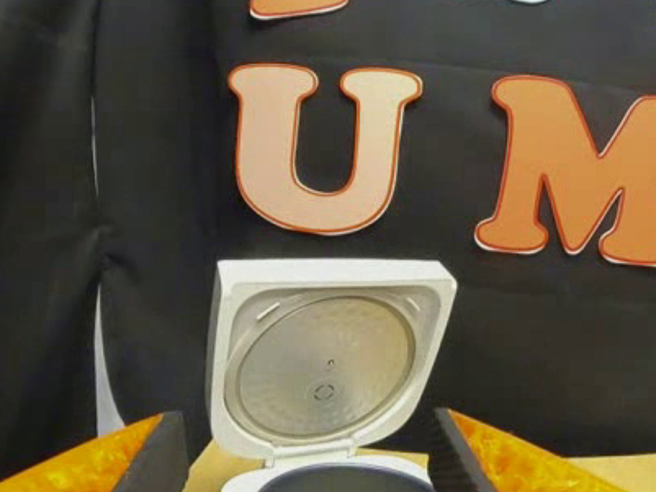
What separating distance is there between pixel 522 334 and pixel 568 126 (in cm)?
39.9

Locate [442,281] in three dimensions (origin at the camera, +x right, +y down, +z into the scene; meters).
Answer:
(0.111, 0.041, 0.501)

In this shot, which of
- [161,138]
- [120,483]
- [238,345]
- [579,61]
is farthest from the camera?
[161,138]

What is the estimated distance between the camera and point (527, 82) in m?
0.771

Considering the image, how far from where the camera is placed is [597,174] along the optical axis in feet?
2.525

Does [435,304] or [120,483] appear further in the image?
[435,304]

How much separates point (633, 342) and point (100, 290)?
3.332 ft

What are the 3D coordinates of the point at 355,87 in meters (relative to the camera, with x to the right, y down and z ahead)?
(0.048, -0.299, 0.836)

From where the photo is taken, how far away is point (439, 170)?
0.830 m

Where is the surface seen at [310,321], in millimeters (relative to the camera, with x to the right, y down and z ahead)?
(-16, 78, 474)

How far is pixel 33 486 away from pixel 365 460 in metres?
0.491

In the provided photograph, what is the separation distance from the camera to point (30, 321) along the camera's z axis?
0.801 m

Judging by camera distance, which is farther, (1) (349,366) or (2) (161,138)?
(2) (161,138)

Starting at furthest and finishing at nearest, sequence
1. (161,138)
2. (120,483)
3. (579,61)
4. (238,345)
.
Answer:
(161,138), (579,61), (238,345), (120,483)

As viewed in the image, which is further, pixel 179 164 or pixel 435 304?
pixel 179 164

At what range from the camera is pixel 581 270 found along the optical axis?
80.3 cm

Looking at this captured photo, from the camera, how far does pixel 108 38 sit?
899 millimetres

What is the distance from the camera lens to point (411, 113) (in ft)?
2.707

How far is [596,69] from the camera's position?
746 millimetres

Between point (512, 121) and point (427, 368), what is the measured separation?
1.598 ft

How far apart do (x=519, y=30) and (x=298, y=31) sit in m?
0.384

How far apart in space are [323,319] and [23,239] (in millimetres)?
601

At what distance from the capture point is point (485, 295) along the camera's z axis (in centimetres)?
84.6
